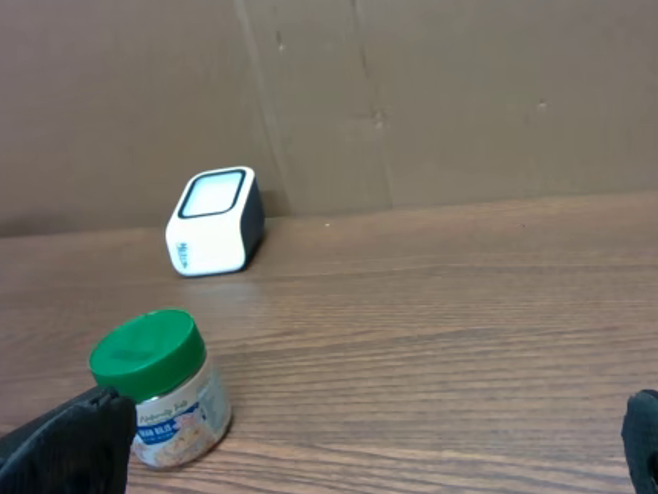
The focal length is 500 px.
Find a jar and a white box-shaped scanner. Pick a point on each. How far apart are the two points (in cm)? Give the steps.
Jar: pixel (149, 361), depth ≈ 29.6 cm
White box-shaped scanner: pixel (213, 232), depth ≈ 54.9 cm
Offset in the image plane ≈ 9.1 cm
Depth offset = 54.9 - 29.6 = 25.3 cm
Total distance = √(offset in the image plane² + depth offset²) = √(9.1² + 25.3²) = 26.9 cm
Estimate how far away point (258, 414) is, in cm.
35.8
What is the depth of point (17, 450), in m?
0.068
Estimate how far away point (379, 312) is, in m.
0.448
